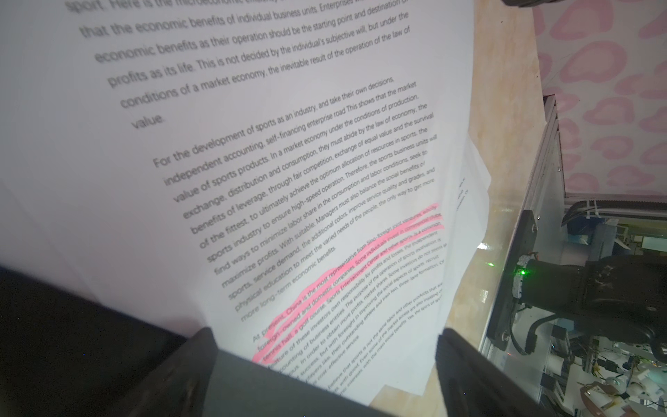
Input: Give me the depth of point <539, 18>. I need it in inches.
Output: 14.1 in
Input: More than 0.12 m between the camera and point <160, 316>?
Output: No
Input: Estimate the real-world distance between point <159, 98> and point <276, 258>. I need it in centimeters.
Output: 7.5 cm
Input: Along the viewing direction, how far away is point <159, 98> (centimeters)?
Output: 8.1 cm
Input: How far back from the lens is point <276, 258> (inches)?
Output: 4.5 in
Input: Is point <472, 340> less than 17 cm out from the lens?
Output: No
